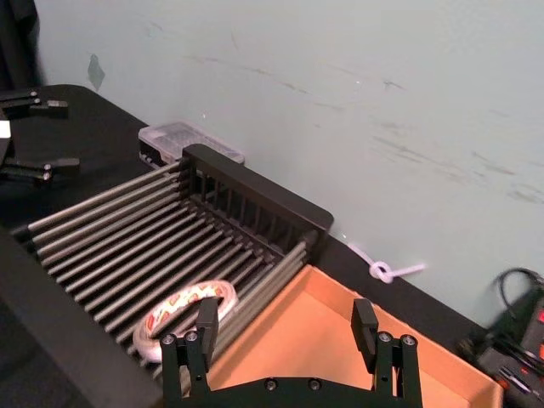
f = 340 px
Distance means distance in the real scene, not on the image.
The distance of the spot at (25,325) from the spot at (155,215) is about 226 mm.
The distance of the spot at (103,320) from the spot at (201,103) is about 367 mm.
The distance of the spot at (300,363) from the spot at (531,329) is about 218 mm.
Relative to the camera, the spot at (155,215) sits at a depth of 432 mm.
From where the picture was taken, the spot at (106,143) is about 582 mm away.
